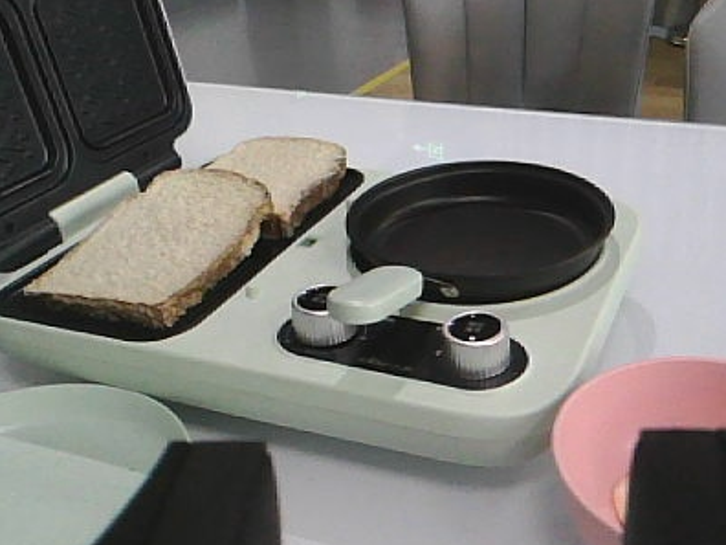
Camera distance of pixel [87, 298]? (in mm) Roughly is fine. Just the number. Answer: 516
Check: pixel [68, 228] nearer than 1000 mm to camera? (yes/no) Answer: yes
Report the depth value at pixel [459, 211]. (in mm) Roughly is fine. Just the number. Answer: 600
